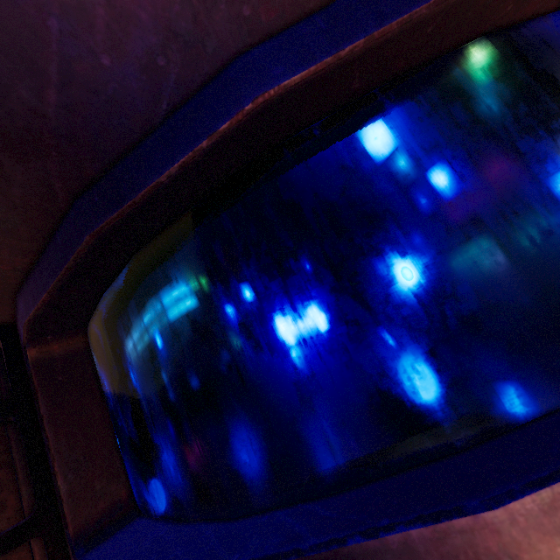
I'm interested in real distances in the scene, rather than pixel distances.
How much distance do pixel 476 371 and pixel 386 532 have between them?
429 mm

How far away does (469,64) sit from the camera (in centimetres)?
88

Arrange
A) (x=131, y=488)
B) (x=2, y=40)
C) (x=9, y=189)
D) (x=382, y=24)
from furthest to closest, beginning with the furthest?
(x=131, y=488), (x=9, y=189), (x=382, y=24), (x=2, y=40)

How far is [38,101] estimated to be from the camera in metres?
0.72

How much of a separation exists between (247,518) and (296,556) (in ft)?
1.01

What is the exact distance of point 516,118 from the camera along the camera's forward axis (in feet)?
2.72

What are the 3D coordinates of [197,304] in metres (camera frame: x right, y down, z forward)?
(-0.30, 0.09, 1.00)

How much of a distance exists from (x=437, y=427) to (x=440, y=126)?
86cm

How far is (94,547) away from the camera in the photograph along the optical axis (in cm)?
124

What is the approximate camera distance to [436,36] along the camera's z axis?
814 mm

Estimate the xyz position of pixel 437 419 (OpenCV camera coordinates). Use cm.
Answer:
(40, 36, 72)

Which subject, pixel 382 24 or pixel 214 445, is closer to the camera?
pixel 382 24

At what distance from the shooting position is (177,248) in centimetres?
105

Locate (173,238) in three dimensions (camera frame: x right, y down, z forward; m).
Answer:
(-0.40, -0.16, 1.06)

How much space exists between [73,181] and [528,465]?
1.41 metres

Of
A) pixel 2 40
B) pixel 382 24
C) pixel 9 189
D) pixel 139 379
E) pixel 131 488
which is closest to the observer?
pixel 2 40

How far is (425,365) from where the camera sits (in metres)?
0.74

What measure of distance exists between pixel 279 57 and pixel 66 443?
6.15 ft

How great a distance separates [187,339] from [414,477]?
789 mm

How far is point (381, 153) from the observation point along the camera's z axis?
86cm

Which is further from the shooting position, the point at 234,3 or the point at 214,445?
the point at 214,445

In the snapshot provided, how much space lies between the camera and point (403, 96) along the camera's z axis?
884 mm

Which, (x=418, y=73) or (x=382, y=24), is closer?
(x=382, y=24)
